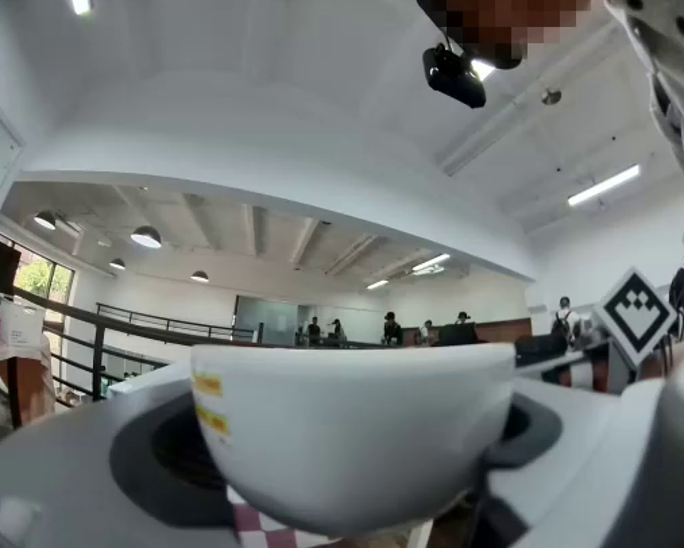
Q1. Which one is farther, camera-wise: point (425,240) or point (494,212)?
A1. point (494,212)

Q2. Tell me: point (525,263) or point (386,93), which is nearer the camera?
A2. point (386,93)

Q3. For this photo, is point (425,92) or point (491,163) closer to the camera?
A3. point (425,92)

Q4. What's the as-the-crow-flies distance from point (425,240) to point (491,163) (cm)? Digits only.
A4. 195

Q5. Is the gap between the camera and point (401,92) smaller than 400 cm?
A5. Yep.

Q6. Determine the distance from point (401,92) to point (525,263). Report lengths in cm. Digits only.
A6. 392

Q7. From point (386,93), how far is point (494,212) (cm)? Digits only.
A7. 283

